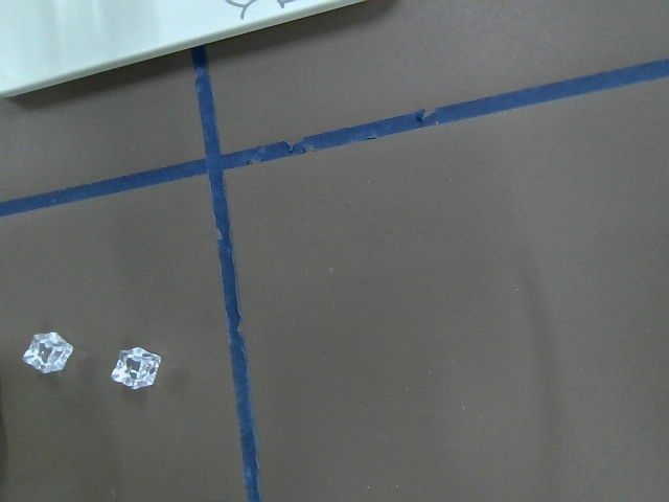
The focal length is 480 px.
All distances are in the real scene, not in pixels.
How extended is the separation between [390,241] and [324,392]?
9.5 cm

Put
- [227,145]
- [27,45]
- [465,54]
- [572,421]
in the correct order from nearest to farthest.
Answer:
[572,421] < [465,54] < [227,145] < [27,45]

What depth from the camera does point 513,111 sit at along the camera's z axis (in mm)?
273

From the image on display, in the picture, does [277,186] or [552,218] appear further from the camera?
[277,186]

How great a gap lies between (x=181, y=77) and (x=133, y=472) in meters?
0.248

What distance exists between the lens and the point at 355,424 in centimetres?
27.3

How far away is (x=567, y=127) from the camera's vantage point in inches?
10.54

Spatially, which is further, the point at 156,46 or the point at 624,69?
the point at 156,46

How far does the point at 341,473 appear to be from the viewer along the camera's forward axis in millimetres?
272

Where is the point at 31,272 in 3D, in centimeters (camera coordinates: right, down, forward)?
(-20.1, 1.5, 31.9)

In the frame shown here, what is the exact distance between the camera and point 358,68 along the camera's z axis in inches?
11.49

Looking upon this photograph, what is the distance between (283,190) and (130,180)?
0.339ft

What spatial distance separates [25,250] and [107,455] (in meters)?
0.144

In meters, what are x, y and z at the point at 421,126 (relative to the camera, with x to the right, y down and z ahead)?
(0.050, -0.072, 0.282)

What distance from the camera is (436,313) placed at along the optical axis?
0.890ft

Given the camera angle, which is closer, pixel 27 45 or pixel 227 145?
pixel 227 145

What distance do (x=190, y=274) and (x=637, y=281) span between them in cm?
25.2

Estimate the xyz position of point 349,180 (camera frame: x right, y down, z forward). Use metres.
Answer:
(0.008, -0.041, 0.287)

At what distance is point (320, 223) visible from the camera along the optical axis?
0.287 meters

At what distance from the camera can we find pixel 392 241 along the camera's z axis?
27.9cm

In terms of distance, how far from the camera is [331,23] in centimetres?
29.8

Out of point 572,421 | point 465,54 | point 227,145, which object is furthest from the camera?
point 227,145

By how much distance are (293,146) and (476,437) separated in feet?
0.644
